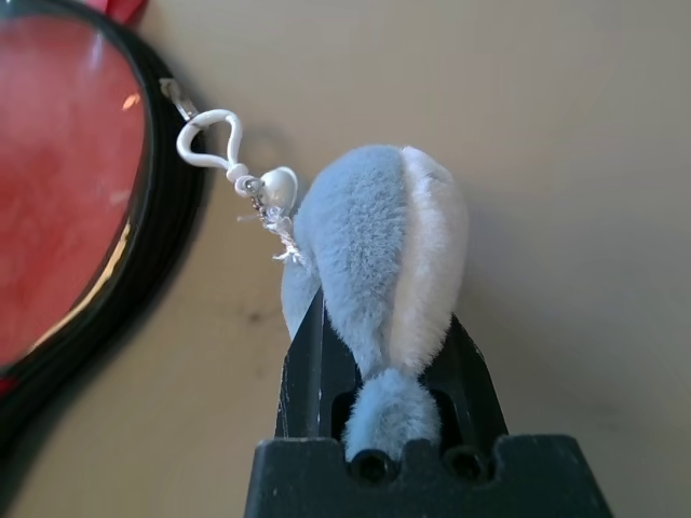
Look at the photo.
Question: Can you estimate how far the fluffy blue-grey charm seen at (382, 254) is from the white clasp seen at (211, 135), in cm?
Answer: 13.7

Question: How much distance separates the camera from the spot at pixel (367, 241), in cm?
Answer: 9.5

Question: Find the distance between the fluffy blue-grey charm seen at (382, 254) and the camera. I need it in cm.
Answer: 9.3

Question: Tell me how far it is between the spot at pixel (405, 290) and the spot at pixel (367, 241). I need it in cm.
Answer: 1.4

